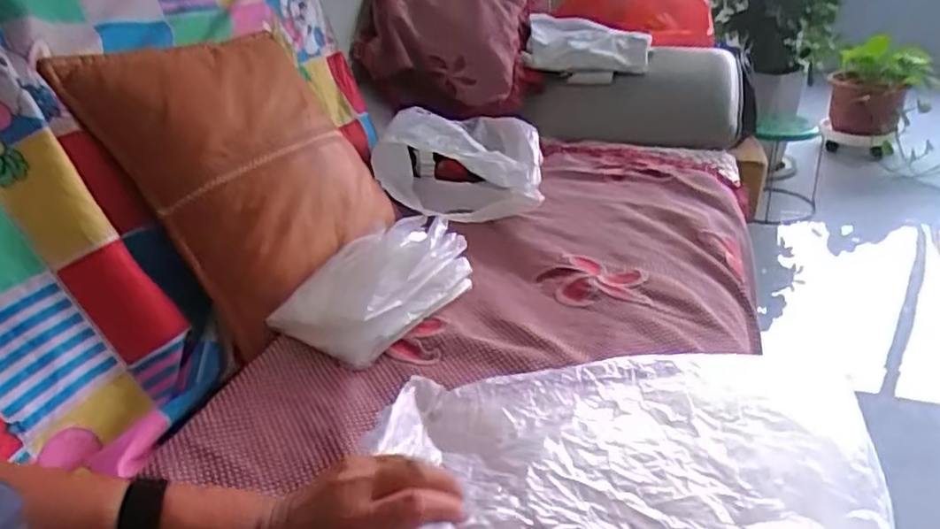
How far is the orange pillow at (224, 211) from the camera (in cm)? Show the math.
Edge pixels: (47, 58), (258, 355)
True size ≈ 46.2 cm
Apparent size = sqrt((258 - 47)^2 + (355 - 58)^2) = 364 px
Focal length ≈ 690 px
Depth = focal length * true size / apparent size = 690 * 46.2 / 364 = 87.6 cm
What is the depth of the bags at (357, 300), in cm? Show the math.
Edge pixels: (290, 336), (444, 218)
True size ≈ 23.4 cm
Apparent size = sqrt((444 - 290)^2 + (336 - 218)^2) = 194 px
Depth = focal length * true size / apparent size = 690 * 23.4 / 194 = 83.2 cm
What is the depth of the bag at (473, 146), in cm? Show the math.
Edge pixels: (371, 156), (541, 176)
True size ≈ 28.4 cm
Apparent size = sqrt((541 - 371)^2 + (176 - 156)^2) = 171 px
Depth = focal length * true size / apparent size = 690 * 28.4 / 171 = 114.6 cm
